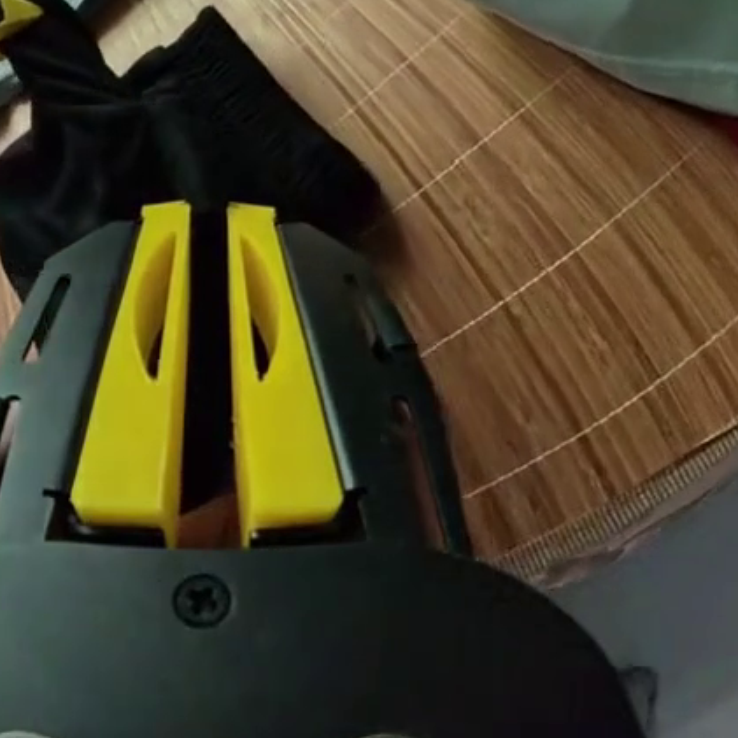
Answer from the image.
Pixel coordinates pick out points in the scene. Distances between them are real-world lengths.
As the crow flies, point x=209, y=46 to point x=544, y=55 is 18.3cm.
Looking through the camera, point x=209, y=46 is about 22.5cm away.
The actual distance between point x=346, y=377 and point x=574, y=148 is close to 17.9cm.
